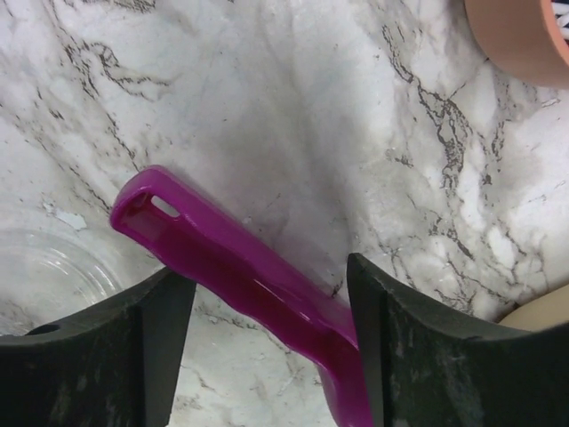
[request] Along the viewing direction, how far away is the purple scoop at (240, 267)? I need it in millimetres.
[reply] 120
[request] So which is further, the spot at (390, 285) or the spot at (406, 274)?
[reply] spot at (406, 274)
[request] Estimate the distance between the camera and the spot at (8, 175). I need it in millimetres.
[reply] 135
